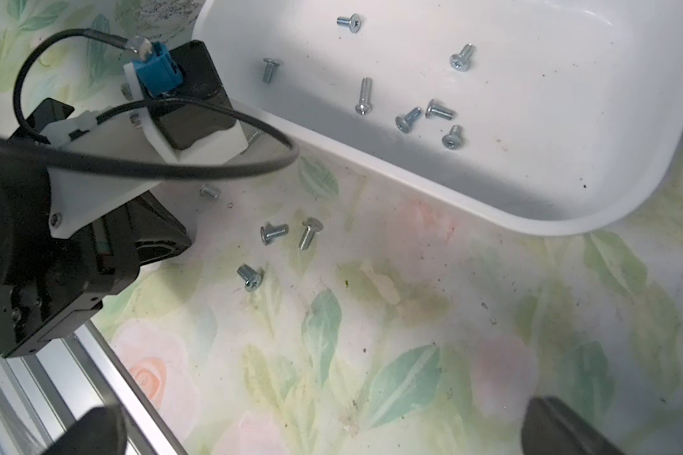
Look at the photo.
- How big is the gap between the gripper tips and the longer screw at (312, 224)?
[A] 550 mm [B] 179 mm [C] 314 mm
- [B] 179 mm
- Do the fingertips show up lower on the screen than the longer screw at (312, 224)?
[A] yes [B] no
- [A] yes
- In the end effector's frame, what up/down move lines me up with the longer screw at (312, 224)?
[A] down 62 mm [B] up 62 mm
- [A] down 62 mm
